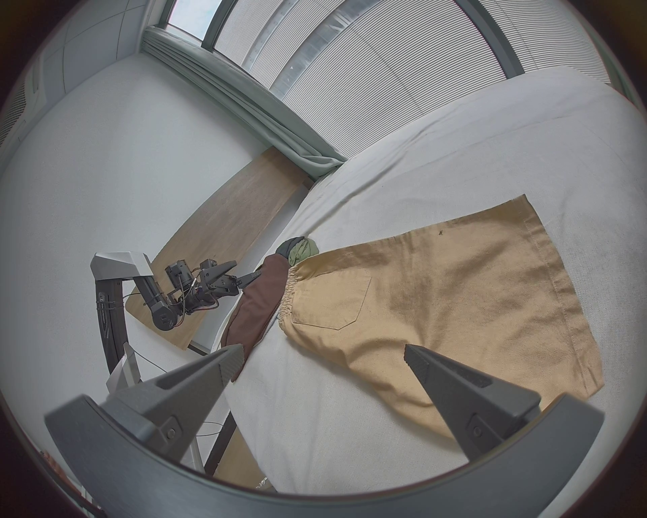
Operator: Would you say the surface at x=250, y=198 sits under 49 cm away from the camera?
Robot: Nope.
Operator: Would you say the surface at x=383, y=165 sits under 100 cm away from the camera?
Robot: Yep.
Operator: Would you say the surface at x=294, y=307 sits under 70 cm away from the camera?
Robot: Yep.
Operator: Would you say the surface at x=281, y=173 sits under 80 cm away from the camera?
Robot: Nope.
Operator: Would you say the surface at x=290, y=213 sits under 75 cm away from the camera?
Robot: Nope.
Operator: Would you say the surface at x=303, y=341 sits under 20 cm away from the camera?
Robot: Nope.
